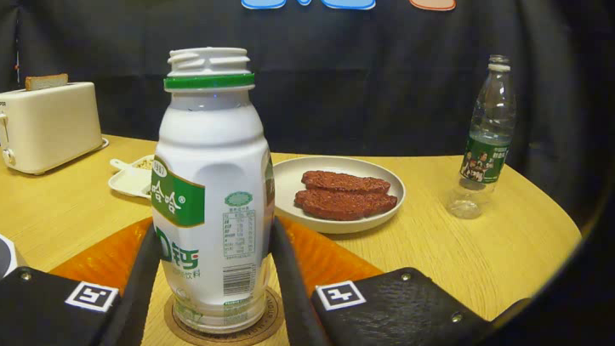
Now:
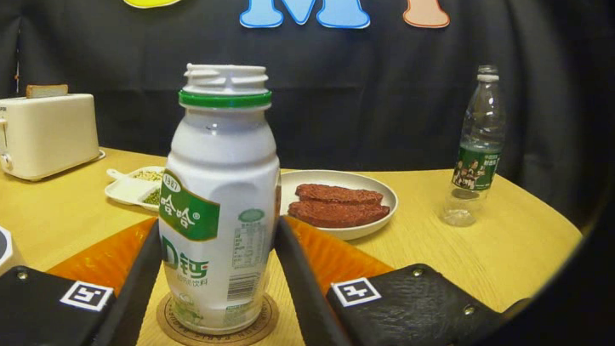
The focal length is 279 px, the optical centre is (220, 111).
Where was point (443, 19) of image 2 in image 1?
[449, 2]
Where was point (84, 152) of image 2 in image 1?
[87, 142]
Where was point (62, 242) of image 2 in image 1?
[65, 241]
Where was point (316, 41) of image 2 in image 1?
[320, 22]
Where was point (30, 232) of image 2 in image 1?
[33, 231]
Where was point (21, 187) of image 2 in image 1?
[25, 182]
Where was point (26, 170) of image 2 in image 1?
[29, 164]
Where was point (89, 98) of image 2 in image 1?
[90, 86]
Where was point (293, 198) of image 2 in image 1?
[300, 187]
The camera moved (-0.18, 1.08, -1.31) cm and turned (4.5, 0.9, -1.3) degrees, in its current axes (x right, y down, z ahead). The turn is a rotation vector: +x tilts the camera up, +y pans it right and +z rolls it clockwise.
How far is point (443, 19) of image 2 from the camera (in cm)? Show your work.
Same point in image 1: (449, 2)
Lens distortion: too large to triangulate
Depth by eye ~ 59.5 cm
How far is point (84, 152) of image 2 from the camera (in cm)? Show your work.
Same point in image 1: (87, 142)
Lens distortion: too large to triangulate
Depth by eye ~ 59.3 cm
